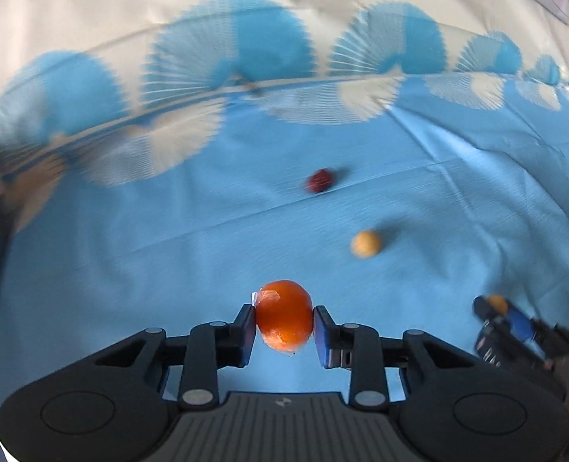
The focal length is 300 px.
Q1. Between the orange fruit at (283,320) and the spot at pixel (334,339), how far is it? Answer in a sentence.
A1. distance from the spot at pixel (334,339) to the orange fruit at (283,320) is roughly 3.8 cm

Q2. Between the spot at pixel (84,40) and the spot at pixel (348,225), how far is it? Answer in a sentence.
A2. distance from the spot at pixel (348,225) to the spot at pixel (84,40) is roughly 44.9 cm

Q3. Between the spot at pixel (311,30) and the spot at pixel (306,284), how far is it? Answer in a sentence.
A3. distance from the spot at pixel (306,284) to the spot at pixel (311,30) is roughly 38.3 cm

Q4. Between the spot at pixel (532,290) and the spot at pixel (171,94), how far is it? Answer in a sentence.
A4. distance from the spot at pixel (171,94) to the spot at pixel (532,290) is roughly 54.5 cm

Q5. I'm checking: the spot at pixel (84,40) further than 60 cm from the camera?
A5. No.

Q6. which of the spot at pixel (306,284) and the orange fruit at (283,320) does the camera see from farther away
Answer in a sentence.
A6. Measured from the camera, the farther of the spot at pixel (306,284) and the orange fruit at (283,320) is the spot at pixel (306,284).

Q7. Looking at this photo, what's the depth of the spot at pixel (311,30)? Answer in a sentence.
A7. The distance between the lens and the spot at pixel (311,30) is 38.3 cm.

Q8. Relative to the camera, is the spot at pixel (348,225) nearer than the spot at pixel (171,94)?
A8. Yes.

